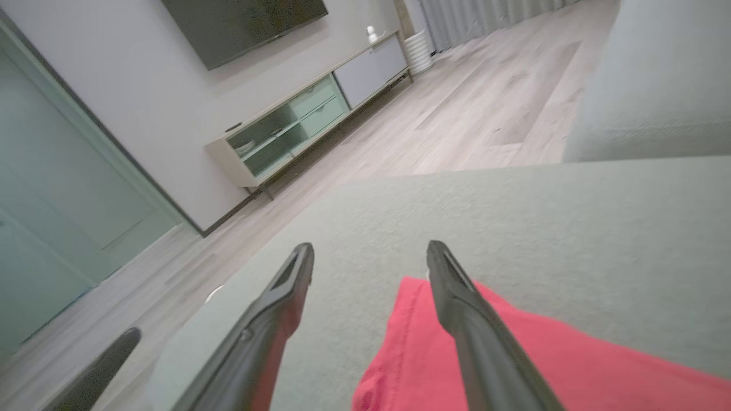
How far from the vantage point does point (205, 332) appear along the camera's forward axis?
395mm

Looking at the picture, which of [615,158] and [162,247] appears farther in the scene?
[162,247]

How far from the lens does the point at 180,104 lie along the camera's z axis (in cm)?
180.6

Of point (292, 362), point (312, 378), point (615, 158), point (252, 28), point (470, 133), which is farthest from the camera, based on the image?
point (252, 28)

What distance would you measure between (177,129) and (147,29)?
1.950 ft

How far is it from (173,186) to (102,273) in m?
1.319

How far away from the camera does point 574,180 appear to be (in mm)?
278

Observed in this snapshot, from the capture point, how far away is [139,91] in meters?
1.655

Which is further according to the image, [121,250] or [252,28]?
[121,250]

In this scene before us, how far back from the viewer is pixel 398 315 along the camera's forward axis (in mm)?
186

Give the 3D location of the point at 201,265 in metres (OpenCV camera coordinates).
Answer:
(-0.979, 0.226, 1.654)

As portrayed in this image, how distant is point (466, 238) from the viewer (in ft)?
0.894

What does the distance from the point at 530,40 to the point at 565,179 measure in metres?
2.522

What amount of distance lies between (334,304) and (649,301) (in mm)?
243

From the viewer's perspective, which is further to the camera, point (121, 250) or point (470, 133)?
point (121, 250)

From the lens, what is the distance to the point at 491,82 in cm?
177.2

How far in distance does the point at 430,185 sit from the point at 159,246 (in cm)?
288.3

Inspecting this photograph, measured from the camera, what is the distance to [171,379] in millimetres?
356

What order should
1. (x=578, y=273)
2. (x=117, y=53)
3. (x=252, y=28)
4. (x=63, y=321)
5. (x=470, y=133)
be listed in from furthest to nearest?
(x=63, y=321) > (x=252, y=28) > (x=117, y=53) > (x=470, y=133) > (x=578, y=273)

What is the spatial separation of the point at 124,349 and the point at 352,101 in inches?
95.24

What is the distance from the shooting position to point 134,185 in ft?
7.625

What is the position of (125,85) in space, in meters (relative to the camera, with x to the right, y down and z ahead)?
(-1.428, -0.848, 1.607)

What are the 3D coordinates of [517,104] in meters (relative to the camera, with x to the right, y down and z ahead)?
(0.738, -0.602, 1.348)
